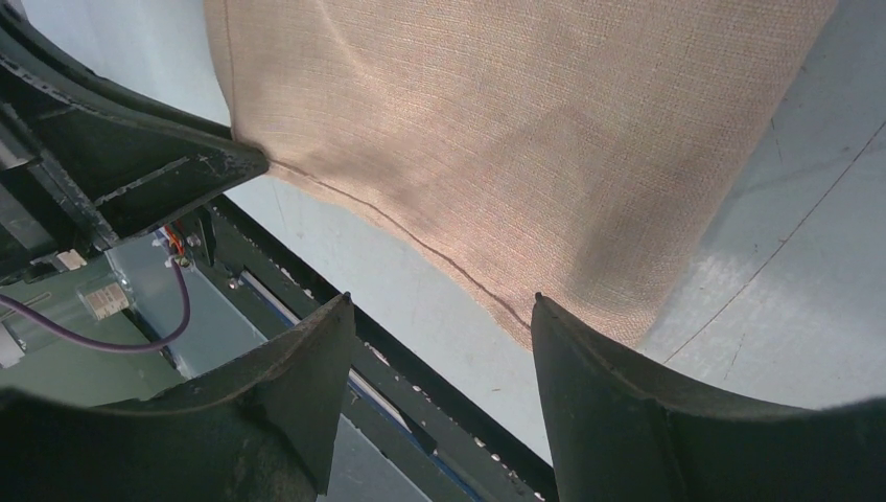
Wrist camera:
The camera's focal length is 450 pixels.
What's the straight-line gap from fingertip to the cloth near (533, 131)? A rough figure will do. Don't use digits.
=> seven centimetres
